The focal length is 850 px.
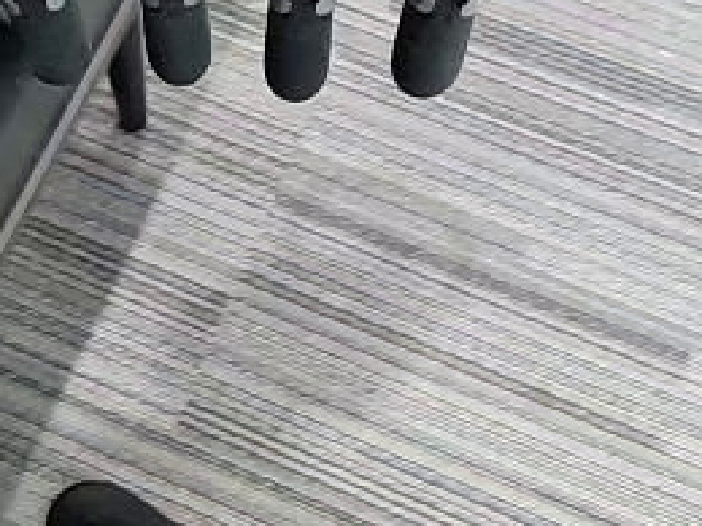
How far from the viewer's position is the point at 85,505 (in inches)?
21.66

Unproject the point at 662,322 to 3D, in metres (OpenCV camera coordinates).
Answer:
(0.231, 0.045, 0.685)

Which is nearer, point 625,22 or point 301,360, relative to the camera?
point 301,360

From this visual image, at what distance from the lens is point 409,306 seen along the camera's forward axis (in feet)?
2.15

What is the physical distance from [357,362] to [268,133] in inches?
7.79

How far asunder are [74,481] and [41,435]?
40 millimetres

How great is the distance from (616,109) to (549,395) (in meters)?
0.25

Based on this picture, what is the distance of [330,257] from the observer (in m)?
0.66

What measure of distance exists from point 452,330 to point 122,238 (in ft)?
0.85

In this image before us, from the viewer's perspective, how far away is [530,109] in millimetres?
729

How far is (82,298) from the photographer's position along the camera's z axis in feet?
2.01

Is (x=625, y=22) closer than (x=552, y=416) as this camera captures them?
No

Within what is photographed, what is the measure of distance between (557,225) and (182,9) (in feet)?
1.85

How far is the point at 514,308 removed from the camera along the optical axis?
0.67 m

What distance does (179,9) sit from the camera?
0.550ft

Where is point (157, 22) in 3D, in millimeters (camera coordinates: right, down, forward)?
(-40, -49, 172)

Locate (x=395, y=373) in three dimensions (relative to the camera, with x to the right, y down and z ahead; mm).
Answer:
(31, 82, 635)

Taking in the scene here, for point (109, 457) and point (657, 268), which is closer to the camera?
point (109, 457)

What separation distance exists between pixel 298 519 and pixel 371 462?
6.5 cm

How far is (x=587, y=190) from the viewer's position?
2.340 feet

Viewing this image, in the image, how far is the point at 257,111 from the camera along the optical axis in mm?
688
